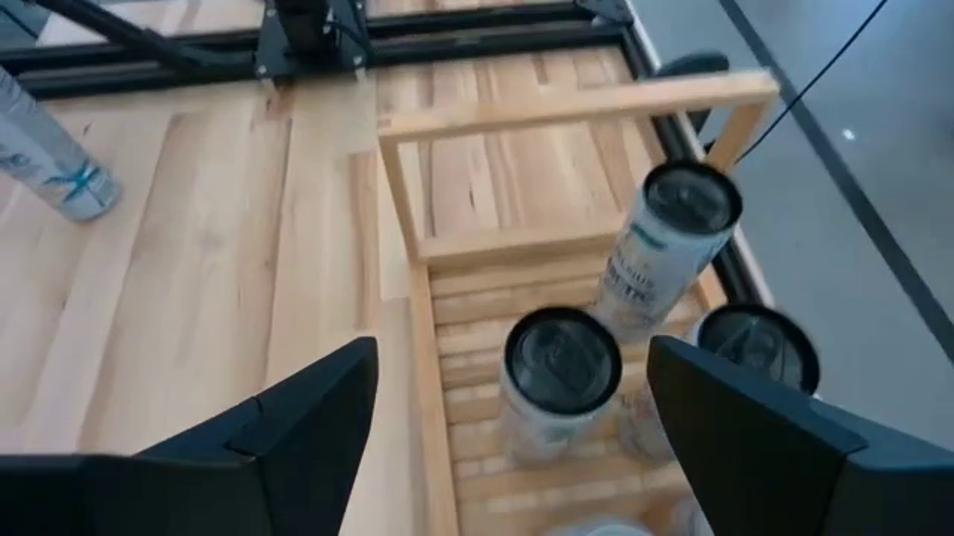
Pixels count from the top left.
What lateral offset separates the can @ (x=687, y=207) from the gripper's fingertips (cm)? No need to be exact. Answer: Roughly 11 centimetres right.
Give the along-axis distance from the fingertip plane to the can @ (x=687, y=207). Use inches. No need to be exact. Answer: That'd be 7 inches.
